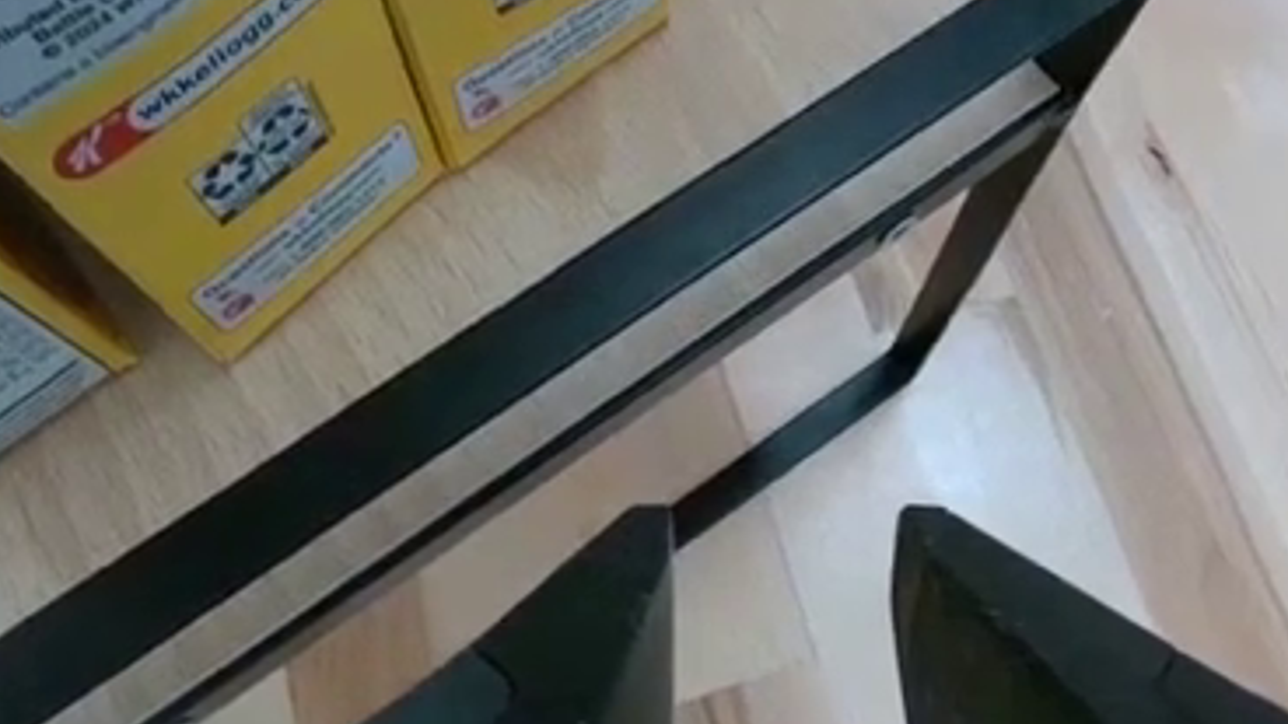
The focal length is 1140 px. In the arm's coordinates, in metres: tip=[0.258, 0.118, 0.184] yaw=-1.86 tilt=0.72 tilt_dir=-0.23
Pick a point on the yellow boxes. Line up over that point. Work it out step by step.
Yellow boxes: pixel (75, 43)
Spot straight below the gripper: (764, 706)
Error right in the picture ~ -0.063 m
Error up in the picture ~ 0.041 m
Picture right, in the arm's axes = (cos(yaw), sin(yaw)) = (cos(-1.86), sin(-1.86)) = (-0.285, -0.958)
Picture up, in the arm's axes = (-sin(yaw), cos(yaw)) = (0.958, -0.285)
Move = error right * picture right + error up * picture up = -0.063 * (-0.285, -0.958) + 0.041 * (0.958, -0.285) = (0.057, 0.049) m
New position = tip + move = (0.258, 0.118) + (0.057, 0.049) = (0.315, 0.167) m
Length of the move = sqrt(0.057**2 + 0.049**2) = 0.075 m
Lined up before moving (within 0.02 m)? 0.075 >= 0.02, so no
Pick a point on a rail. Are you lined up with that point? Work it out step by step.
Rail: pixel (565, 327)
Spot straight below the gripper: (764, 706)
Error right in the picture ~ -0.024 m
Error up in the picture ~ 0.029 m
Picture right, in the arm's axes = (cos(yaw), sin(yaw)) = (cos(-1.86), sin(-1.86)) = (-0.285, -0.958)
Picture up, in the arm's axes = (-sin(yaw), cos(yaw)) = (0.958, -0.285)
Move = error right * picture right + error up * picture up = -0.024 * (-0.285, -0.958) + 0.029 * (0.958, -0.285) = (0.035, 0.015) m
New position = tip + move = (0.258, 0.118) + (0.035, 0.015) = (0.293, 0.133) m
Length of the move = sqrt(0.035**2 + 0.015**2) = 0.038 m
Lined up (within 0.02 m)? 0.038 >= 0.02, so no
